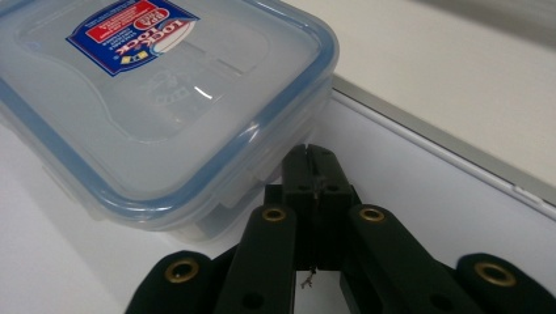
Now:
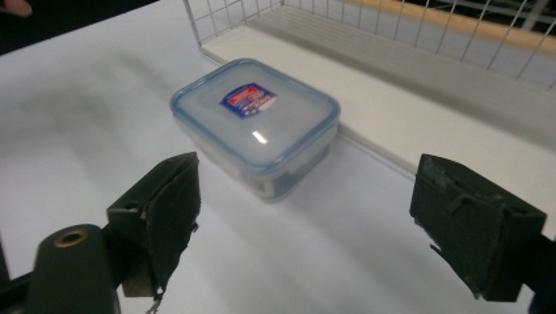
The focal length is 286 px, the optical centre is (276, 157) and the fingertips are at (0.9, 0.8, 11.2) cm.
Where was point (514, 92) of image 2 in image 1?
out of view
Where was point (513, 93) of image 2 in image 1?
out of view
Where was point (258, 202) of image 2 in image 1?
[180, 243]
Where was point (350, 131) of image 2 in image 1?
[350, 86]
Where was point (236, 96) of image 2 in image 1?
[107, 21]
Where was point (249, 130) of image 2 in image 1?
[132, 102]
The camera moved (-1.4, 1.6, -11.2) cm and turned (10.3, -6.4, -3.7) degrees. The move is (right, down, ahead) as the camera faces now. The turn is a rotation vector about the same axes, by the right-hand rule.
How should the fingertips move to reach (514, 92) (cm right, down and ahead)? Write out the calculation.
In image 1: out of view, so can't triangulate
Depth: about 25.4 cm
Right of the camera: about 21.4 cm
Down from the camera: about -5.9 cm
From the fingertips = (right, down, depth) - fingertips = (21.4, -5.9, 25.4) - (0.9, 0.8, 11.2) = (20.5, -6.7, 14.2) cm
Between the fingers? no
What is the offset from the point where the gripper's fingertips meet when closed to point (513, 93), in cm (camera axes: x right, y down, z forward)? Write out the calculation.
In image 1: out of view, so can't triangulate
Depth: about 25.2 cm
Right of the camera: about 21.1 cm
Down from the camera: about -5.8 cm
From the fingertips = (right, down, depth) - fingertips = (21.1, -5.8, 25.2) - (0.9, 0.8, 11.2) = (20.2, -6.6, 14.0) cm
Between the fingers? no
